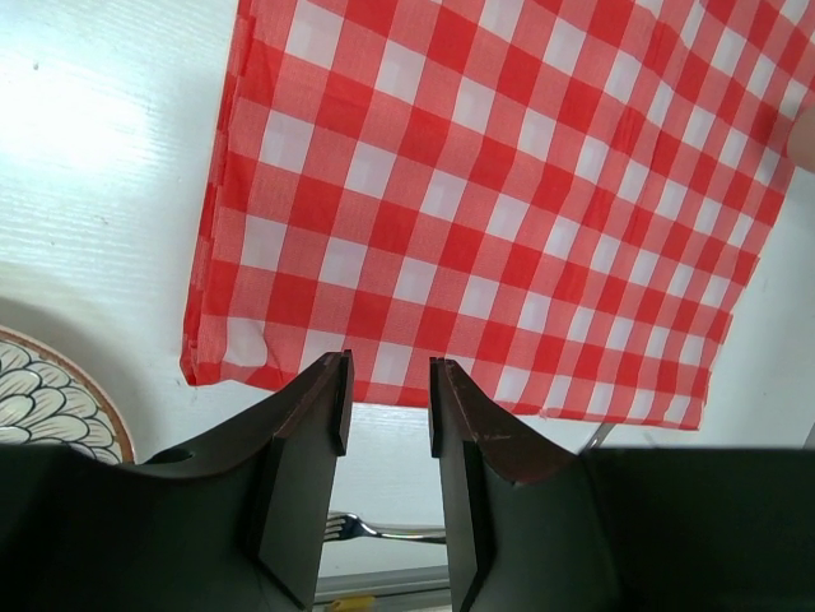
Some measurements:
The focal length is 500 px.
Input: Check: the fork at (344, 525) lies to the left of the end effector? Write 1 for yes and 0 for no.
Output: 1
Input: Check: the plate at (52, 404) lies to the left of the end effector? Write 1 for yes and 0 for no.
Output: 1
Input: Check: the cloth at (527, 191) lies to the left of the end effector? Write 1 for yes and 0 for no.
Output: 0
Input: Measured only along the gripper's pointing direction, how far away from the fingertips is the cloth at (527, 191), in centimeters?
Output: Roughly 22.9 cm.
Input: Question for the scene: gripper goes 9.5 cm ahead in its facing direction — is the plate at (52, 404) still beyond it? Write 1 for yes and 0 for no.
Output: 0
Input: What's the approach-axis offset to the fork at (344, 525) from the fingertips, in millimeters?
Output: 43 mm or so.
